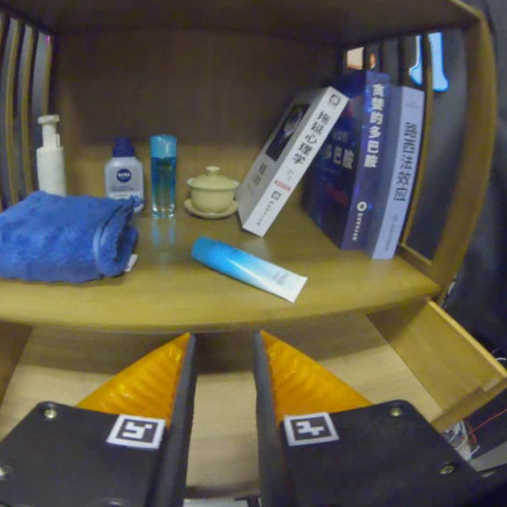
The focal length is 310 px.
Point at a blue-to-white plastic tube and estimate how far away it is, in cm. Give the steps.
Location: (247, 268)
Opposite edges: (192, 245), (301, 290)
Span in pixels = sqrt((301 - 192)^2 + (290 - 245)^2) = 118 px
Actual span: about 12.5 cm
Distance from the camera = focal length * actual span / span in pixels = 310 * 12.5 / 118 = 32.8 cm
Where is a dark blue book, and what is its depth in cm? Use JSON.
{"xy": [353, 163], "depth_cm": 36.1}
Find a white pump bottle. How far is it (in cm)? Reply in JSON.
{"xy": [52, 155], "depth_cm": 39.1}
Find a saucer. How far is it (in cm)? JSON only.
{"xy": [212, 215], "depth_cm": 47.0}
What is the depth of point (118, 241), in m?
0.306
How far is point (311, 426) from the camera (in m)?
0.061
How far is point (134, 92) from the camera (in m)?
0.462
